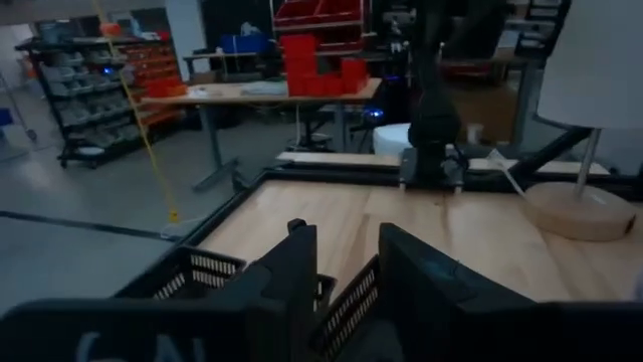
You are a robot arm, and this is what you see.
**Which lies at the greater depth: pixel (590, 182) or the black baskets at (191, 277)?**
pixel (590, 182)

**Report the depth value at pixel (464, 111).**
206 centimetres

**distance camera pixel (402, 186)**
64 centimetres

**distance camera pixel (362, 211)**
58 centimetres

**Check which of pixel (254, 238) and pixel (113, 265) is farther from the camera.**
pixel (113, 265)

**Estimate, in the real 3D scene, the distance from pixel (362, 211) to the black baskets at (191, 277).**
30 centimetres

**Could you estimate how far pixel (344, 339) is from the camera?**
34 centimetres

